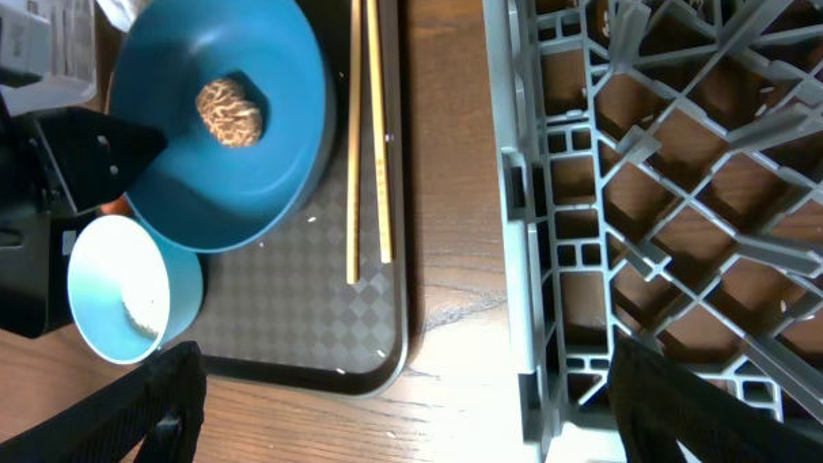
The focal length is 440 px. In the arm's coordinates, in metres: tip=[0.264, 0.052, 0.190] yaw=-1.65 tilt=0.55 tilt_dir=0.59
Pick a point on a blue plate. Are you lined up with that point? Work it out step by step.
Blue plate: at (222, 27)
Going straight down, the gripper lands at: (523, 270)
Offset right in the picture ≈ -0.230 m
Offset up in the picture ≈ 0.181 m
Picture right, in the arm's axes = (cos(yaw), sin(yaw)) = (cos(-1.65), sin(-1.65)) = (-0.079, -0.997)
Picture up, in the arm's axes = (-sin(yaw), cos(yaw)) = (0.997, -0.079)
Move = offset right × picture right + offset up × picture up = -0.230 × (-0.079, -0.997) + 0.181 × (0.997, -0.079) = (0.199, 0.215) m
Target = tip + move = (0.264, 0.052) + (0.199, 0.215) = (0.463, 0.267) m
Length of the move = √(0.199² + 0.215²) = 0.293 m
Lined up (within 0.02 m)? 0.293 ≥ 0.02, so no
